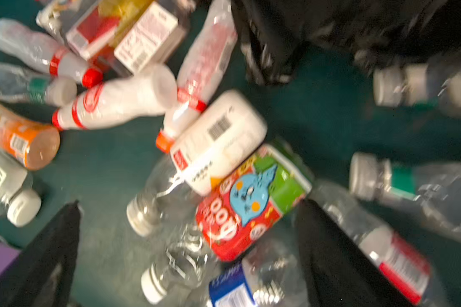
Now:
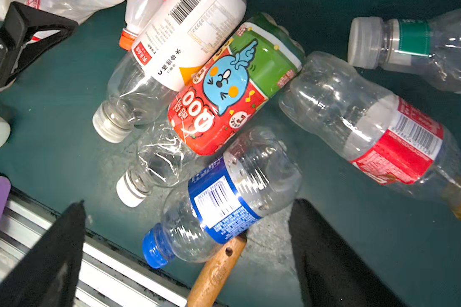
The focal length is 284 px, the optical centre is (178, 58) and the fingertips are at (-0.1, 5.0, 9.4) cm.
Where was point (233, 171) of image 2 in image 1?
[251, 280]
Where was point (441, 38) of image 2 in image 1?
[424, 184]
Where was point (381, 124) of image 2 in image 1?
[378, 253]
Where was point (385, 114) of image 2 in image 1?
[382, 245]
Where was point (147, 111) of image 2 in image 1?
[175, 209]
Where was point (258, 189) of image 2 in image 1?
[273, 302]
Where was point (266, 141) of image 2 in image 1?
[280, 254]
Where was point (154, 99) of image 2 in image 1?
[183, 200]
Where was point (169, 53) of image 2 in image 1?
[203, 163]
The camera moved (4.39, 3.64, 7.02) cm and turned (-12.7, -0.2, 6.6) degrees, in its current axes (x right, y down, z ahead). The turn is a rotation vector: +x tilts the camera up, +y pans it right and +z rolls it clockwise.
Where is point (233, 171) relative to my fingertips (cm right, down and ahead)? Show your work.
In image 1: (251, 280)
Lens distortion: small
Without the rotation = (251, 280) rotated by (12.7, 0.2, -6.6) degrees = (261, 184)
Shift in x = 261 - 233 = 28 px
Pixels from centre = 261 - 178 = 83 px
Depth = (focal length * move right - pixels from centre * move ahead) / shift = (284 * 4.39 - 83 * 7.02) / 28 = (1246.76 - 582.66) / 28 = 664.1 / 28 = 23.7 cm
Right of the camera ~ 4.6 cm
Down from the camera ~ 8.9 cm
From the fingertips = (right, down, depth) - fingertips = (4.6, 8.9, 23.7) - (-0.1, 5.0, 9.4) = (4.7, 3.9, 14.3) cm
If I closed now, would that point be between the fingertips? no
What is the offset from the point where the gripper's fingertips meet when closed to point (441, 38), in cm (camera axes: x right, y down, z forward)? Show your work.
In image 1: (424, 184)
Lens distortion: small, but non-square pixels can throw off triangulation
Depth ~ 20.3 cm
Right of the camera ~ 18.9 cm
Down from the camera ~ -1.2 cm
From the fingertips = (right, down, depth) - fingertips = (18.9, -1.2, 20.3) - (-0.1, 5.0, 9.4) = (19.0, -6.2, 10.9) cm
If I closed now, would that point be between the fingertips? no
